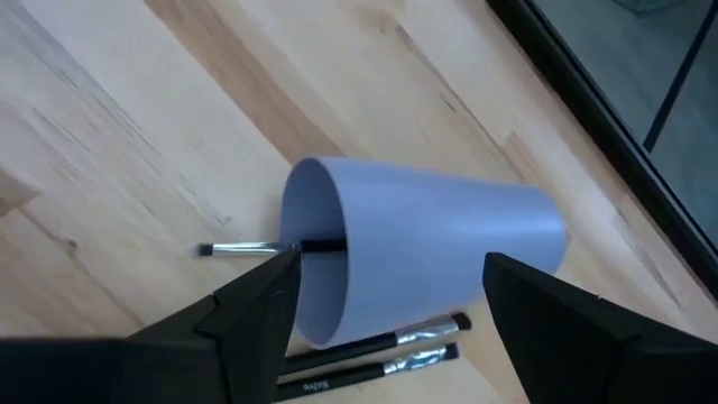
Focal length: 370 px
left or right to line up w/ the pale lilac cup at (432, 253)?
Right
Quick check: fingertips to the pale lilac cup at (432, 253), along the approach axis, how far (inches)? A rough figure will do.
About 1 in
